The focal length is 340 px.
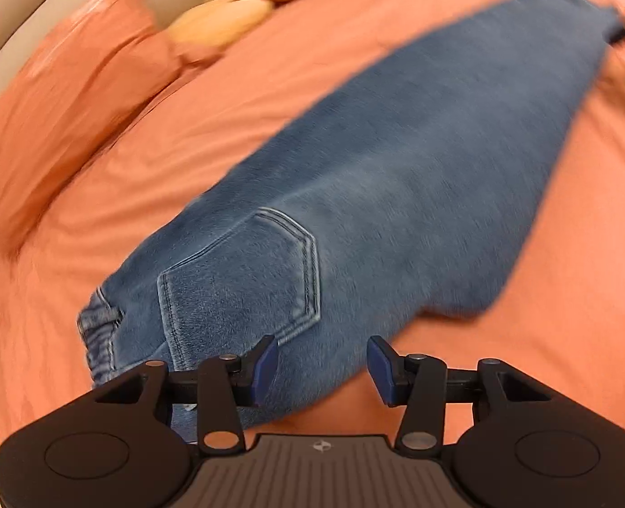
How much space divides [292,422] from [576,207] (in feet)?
0.902

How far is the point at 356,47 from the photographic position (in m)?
0.402

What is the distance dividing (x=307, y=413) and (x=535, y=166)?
0.259 meters

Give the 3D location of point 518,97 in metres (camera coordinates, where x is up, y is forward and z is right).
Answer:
(0.154, 0.256, 0.198)

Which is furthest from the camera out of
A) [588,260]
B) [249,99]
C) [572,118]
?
[249,99]

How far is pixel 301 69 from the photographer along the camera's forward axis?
1.377ft

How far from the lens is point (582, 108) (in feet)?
0.801

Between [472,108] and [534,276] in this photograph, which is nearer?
[534,276]

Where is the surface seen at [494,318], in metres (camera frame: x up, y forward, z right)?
(-0.042, 0.196, 0.120)

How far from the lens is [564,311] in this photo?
0.178m

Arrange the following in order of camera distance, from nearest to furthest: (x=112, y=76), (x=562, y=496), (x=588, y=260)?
(x=562, y=496) < (x=588, y=260) < (x=112, y=76)

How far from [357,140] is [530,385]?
10.83 inches

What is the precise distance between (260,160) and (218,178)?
0.062 m

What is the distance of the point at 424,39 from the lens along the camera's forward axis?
1.143ft

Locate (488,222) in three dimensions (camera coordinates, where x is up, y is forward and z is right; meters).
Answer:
(0.022, 0.209, 0.121)

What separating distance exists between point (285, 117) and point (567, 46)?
15.42 inches

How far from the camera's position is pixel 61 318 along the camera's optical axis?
1.256ft

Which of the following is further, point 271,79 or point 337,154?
point 271,79

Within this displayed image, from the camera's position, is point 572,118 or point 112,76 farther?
point 112,76

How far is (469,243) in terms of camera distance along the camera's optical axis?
0.206 metres

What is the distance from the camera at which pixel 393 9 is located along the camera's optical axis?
430mm

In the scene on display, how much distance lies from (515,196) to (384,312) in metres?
0.130

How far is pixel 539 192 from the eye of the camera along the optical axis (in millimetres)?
214
